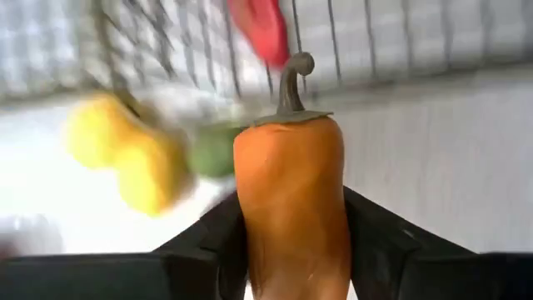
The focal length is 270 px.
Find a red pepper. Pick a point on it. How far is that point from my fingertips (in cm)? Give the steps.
Where the fingertips would meet: at (294, 200), depth ≈ 11.0 cm
Red pepper: at (256, 13), depth ≈ 21.7 cm
Ahead = object depth - fingertip depth = 21.7 - 11.0 = 10.7 cm
Right of the fingertips ≈ -2.1 cm
Down from the fingertips ≈ -13.2 cm
Total distance = √(ahead² + right² + down²) = √(10.7² + (-2.1)² + (-13.2)²) = 17.1 cm
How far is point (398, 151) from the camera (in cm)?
23.1
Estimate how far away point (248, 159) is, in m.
0.08
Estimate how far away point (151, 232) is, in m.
0.26
